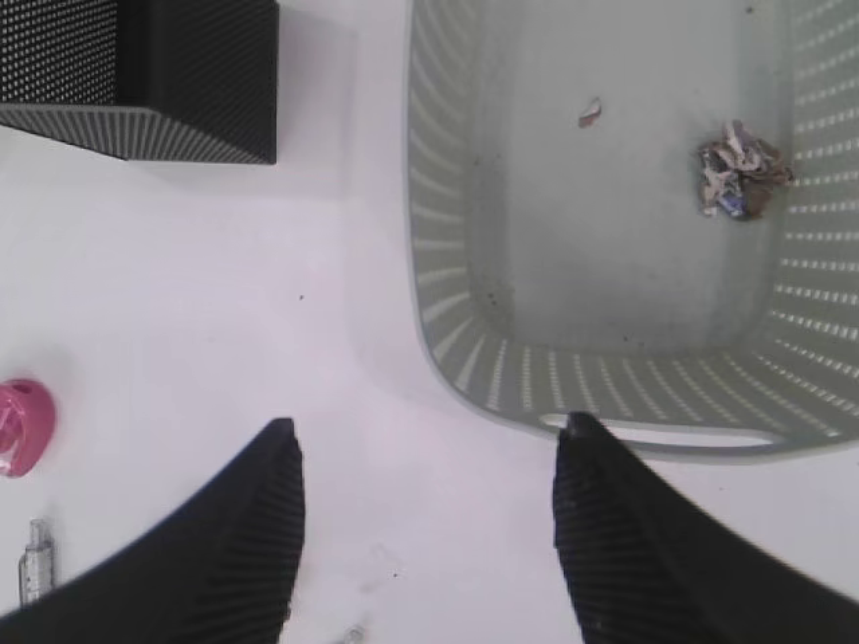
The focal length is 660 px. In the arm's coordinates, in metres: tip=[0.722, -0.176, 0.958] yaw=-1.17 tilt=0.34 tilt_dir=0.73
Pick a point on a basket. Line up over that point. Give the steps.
Basket: pixel (443, 336)
Where the gripper would land: (451, 345)
Gap right in the picture ≈ -0.003 m
Gap up in the picture ≈ 0.002 m
Picture right, in the arm's axes = (cos(yaw), sin(yaw)) = (cos(-1.17), sin(-1.17)) = (0.390, -0.921)
Picture up, in the arm's axes = (-sin(yaw), cos(yaw)) = (0.921, 0.390)
Move = gap right × picture right + gap up × picture up = -0.003 × (0.390, -0.921) + 0.002 × (0.921, 0.390) = (0.001, 0.004) m
New position = tip + move = (0.722, -0.176) + (0.001, 0.004) = (0.723, -0.172) m
Distance to move = √(0.001² + 0.004²) = 0.004 m
Lined up before moving (within 0.02 m)? 0.004 < 0.02, so yes
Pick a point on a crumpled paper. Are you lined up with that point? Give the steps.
Crumpled paper: pixel (736, 173)
Where the gripper would land: (451, 345)
Gap right in the picture ≈ 0.105 m
Gap up in the picture ≈ 0.058 m
Picture right, in the arm's axes = (cos(yaw), sin(yaw)) = (cos(-1.17), sin(-1.17)) = (0.390, -0.921)
Picture up, in the arm's axes = (-sin(yaw), cos(yaw)) = (0.921, 0.390)
Move = gap right × picture right + gap up × picture up = 0.105 × (0.390, -0.921) + 0.058 × (0.921, 0.390) = (0.094, -0.074) m
New position = tip + move = (0.722, -0.176) + (0.094, -0.074) = (0.816, -0.250) m
Distance to move = √(0.094² + (-0.074)²) = 0.120 m
Lined up (within 0.02 m)? 0.120 ≥ 0.02, so no
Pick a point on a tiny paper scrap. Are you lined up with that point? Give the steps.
Tiny paper scrap: pixel (591, 113)
Where the gripper would land: (451, 345)
Gap right in the picture ≈ 0.053 m
Gap up in the picture ≈ 0.085 m
Picture right, in the arm's axes = (cos(yaw), sin(yaw)) = (cos(-1.17), sin(-1.17)) = (0.390, -0.921)
Picture up, in the arm's axes = (-sin(yaw), cos(yaw)) = (0.921, 0.390)
Move = gap right × picture right + gap up × picture up = 0.053 × (0.390, -0.921) + 0.085 × (0.921, 0.390) = (0.099, -0.016) m
New position = tip + move = (0.722, -0.176) + (0.099, -0.016) = (0.821, -0.192) m
Distance to move = √(0.099² + (-0.016)²) = 0.100 m
Lined up (within 0.02 m)? 0.100 ≥ 0.02, so no
